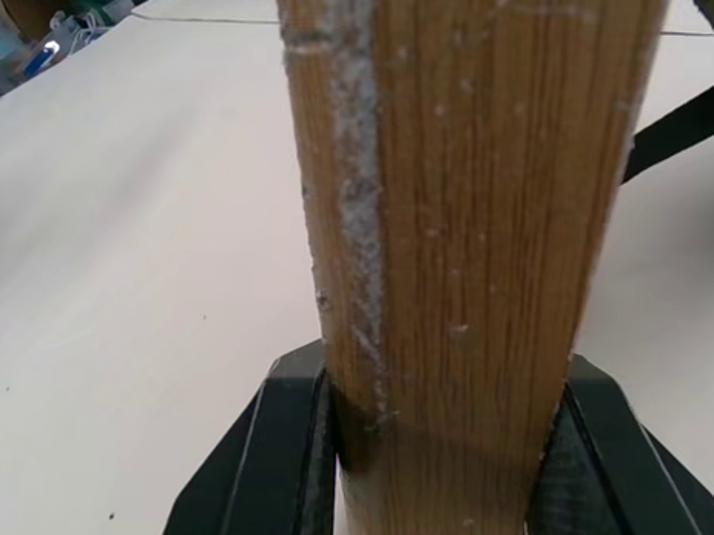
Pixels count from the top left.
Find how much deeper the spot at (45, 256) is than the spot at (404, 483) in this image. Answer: Roughly 0.198 meters.
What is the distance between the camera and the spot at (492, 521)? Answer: Roughly 0.082 meters.
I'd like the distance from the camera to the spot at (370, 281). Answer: Roughly 0.061 meters.
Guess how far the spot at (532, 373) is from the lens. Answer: Roughly 0.065 meters.
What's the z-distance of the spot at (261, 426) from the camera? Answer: Roughly 0.066 meters.
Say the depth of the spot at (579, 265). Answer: Roughly 0.060 meters.
